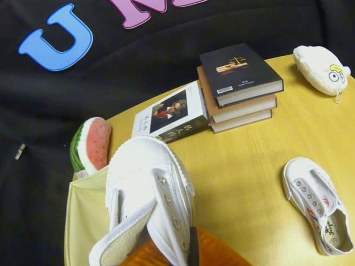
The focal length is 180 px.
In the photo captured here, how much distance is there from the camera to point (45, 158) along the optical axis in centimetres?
95.3

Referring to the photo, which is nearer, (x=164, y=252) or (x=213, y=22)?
(x=164, y=252)

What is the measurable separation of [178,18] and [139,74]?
1.070 feet

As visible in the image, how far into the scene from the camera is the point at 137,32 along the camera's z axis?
605mm

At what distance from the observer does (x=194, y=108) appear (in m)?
0.49

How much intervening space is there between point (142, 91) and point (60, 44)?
472 mm

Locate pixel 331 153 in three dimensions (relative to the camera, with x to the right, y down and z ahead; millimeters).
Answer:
(345, 37, 302)

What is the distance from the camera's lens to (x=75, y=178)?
72.4 cm

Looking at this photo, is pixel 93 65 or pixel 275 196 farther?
pixel 93 65

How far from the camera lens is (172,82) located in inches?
31.52

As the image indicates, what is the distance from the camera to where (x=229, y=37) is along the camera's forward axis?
64.7cm

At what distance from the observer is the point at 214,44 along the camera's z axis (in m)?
0.67

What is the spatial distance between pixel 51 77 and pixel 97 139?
44.9cm

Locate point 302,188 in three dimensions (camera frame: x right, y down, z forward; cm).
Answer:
(23.2, 11.1, 26.7)

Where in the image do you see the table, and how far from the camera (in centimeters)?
[258,182], 35.7 centimeters

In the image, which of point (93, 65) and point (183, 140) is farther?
point (93, 65)

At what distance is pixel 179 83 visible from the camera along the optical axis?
0.81 m

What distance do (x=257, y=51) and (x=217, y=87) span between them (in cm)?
47.5
